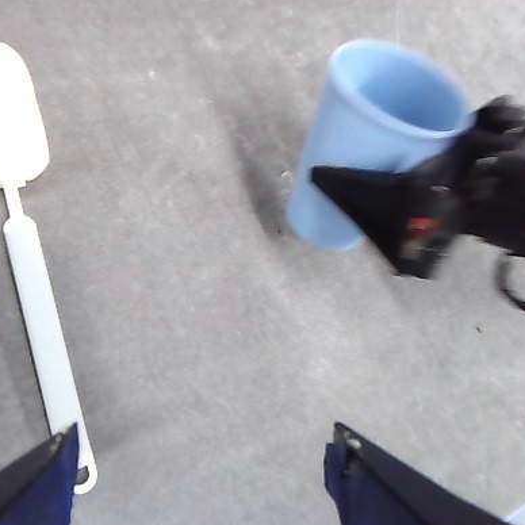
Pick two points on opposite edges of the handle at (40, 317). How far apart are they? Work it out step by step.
Real size: about 16.7 cm
Endpoints: (16, 216), (83, 492)
Size in the image = sqrt((83 - 16)^2 + (492 - 216)^2) = 284 px
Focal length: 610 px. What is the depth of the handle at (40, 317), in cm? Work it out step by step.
Depth = focal length * real size / size in the image = 610 * 16.7 / 284 = 35.9 cm
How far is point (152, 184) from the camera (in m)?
0.451
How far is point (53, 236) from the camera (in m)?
0.403
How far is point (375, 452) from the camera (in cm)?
11.5
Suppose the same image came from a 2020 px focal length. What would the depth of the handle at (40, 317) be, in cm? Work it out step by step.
Depth = focal length * real size / size in the image = 2020 * 16.7 / 284 = 118.8 cm
